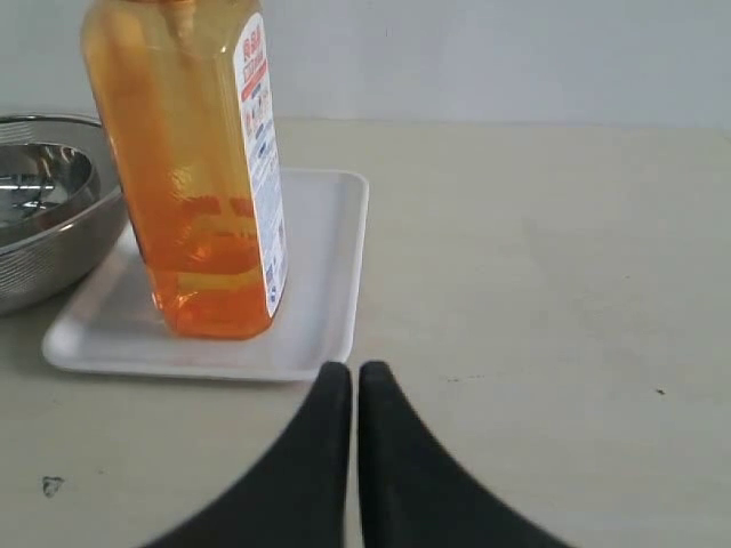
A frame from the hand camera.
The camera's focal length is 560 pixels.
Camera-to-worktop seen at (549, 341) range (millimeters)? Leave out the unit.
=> 375
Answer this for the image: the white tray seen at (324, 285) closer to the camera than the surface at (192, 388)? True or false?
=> False
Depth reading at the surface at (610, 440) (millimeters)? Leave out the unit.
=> 313
